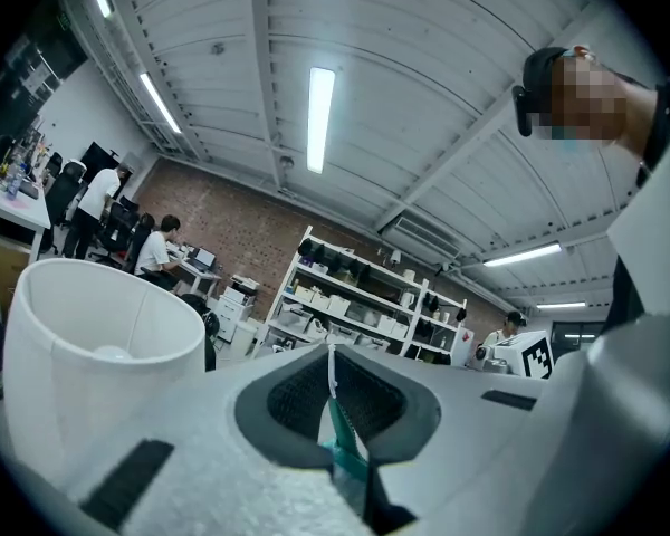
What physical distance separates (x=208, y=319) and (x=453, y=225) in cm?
373.1

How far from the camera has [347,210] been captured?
10.401 ft

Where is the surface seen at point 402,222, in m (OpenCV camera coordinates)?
(1.063, -0.705, 2.491)

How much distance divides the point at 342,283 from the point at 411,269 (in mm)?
1710

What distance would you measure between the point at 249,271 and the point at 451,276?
403.2 centimetres

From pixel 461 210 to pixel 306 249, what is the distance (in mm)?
2256

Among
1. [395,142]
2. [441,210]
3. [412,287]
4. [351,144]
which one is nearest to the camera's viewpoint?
[395,142]

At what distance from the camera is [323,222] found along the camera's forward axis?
10.030 ft

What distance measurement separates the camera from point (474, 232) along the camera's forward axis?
7.385 feet

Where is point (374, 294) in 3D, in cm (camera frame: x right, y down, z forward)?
(71.6, 47.7, 298.9)

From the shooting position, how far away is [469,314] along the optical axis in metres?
3.352

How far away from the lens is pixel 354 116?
1.371m

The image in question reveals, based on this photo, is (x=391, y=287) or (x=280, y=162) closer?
(x=280, y=162)

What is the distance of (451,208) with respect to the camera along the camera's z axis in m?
2.046

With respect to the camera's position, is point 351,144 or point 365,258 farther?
point 365,258

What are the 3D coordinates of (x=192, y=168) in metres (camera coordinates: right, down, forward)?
(-3.172, -2.215, 2.698)

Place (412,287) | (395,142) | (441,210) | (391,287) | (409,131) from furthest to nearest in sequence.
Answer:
(391,287)
(412,287)
(441,210)
(395,142)
(409,131)

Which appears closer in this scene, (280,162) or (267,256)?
(280,162)

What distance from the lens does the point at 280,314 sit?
2082 mm

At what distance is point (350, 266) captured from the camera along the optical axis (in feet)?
7.714

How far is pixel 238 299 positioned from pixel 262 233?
126.6cm

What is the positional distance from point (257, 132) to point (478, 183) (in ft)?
9.916

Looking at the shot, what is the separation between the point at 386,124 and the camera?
1.336m
